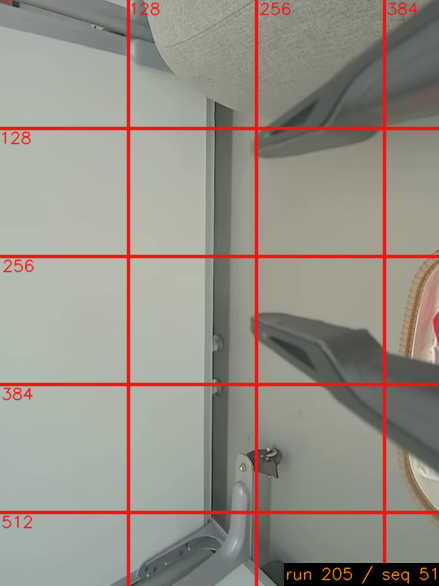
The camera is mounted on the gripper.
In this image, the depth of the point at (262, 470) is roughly 37 inches.
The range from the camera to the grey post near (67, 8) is 24 inches.
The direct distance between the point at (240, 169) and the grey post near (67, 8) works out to 17 inches.
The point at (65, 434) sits 32 inches from the camera.
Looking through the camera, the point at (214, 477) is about 48 inches away.
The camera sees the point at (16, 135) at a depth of 25 inches.
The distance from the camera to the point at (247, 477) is 37 inches.
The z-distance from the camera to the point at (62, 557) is 34 inches.
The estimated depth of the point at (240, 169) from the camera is 36 inches.
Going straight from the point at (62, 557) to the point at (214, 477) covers 18 inches.
